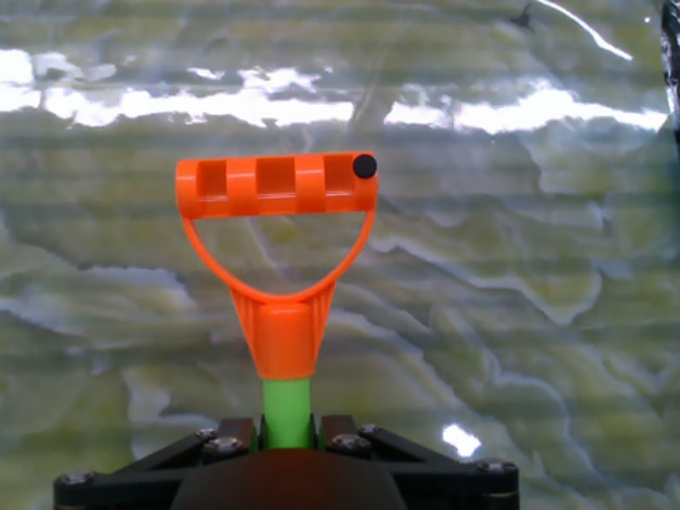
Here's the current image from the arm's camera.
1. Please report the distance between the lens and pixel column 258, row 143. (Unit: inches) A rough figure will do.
approximately 14 inches
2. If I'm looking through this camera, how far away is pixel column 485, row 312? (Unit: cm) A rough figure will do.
approximately 37 centimeters
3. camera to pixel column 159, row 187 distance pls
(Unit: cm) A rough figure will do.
approximately 35 centimeters
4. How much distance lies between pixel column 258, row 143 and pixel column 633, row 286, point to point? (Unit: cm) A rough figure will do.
approximately 24 centimeters
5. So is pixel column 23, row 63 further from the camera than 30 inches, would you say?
no
